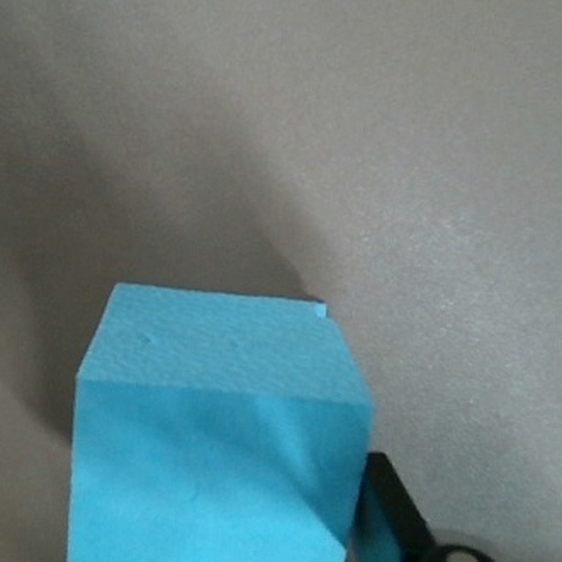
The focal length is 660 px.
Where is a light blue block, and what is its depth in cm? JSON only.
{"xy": [223, 406], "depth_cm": 12.9}
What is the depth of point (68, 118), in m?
0.174
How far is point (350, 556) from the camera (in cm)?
20.4
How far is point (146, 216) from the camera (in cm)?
18.0
